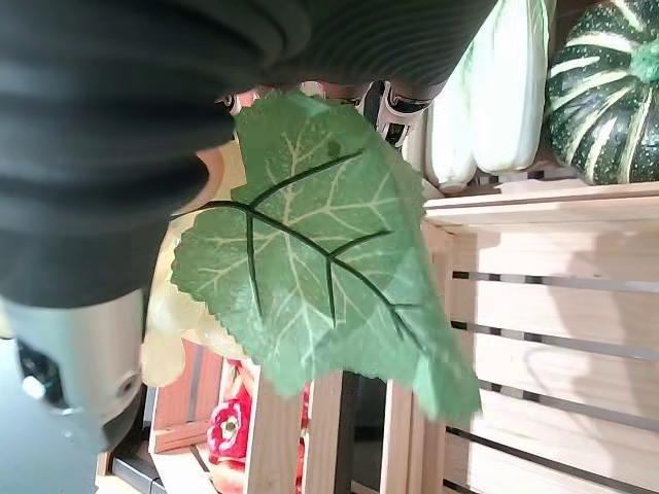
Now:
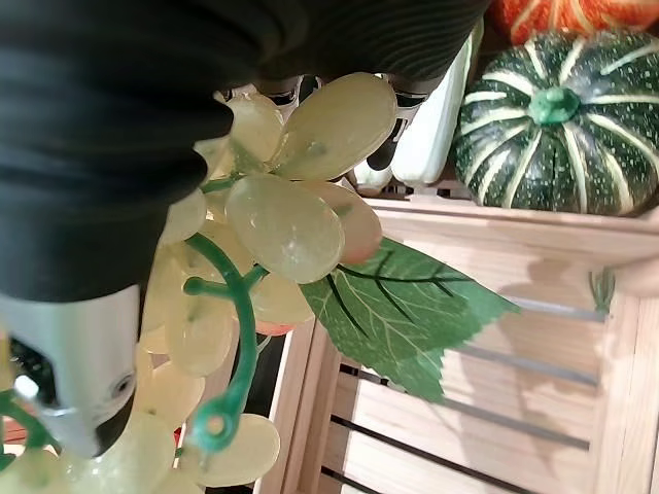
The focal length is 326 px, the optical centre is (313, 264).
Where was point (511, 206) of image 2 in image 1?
[629, 179]
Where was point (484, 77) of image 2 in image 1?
[569, 44]
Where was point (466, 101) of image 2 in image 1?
[552, 73]
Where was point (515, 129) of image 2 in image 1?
[618, 92]
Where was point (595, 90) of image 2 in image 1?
out of view
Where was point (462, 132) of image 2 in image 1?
[554, 107]
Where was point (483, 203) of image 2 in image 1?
[593, 180]
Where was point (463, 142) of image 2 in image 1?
[557, 118]
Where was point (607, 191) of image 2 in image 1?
out of view
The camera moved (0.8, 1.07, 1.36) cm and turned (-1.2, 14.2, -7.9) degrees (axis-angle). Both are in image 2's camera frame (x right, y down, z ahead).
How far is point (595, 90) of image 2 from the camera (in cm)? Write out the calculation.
Match in image 1: out of view, so can't triangulate
Estimated depth ≈ 31.0 cm
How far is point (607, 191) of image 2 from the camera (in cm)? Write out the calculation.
Match in image 1: out of view, so can't triangulate
Estimated depth ≈ 30.7 cm
